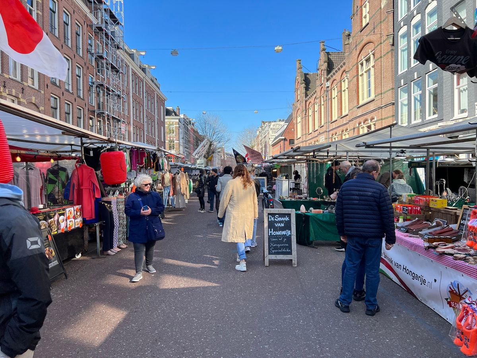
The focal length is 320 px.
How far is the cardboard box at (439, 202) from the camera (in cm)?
532.4
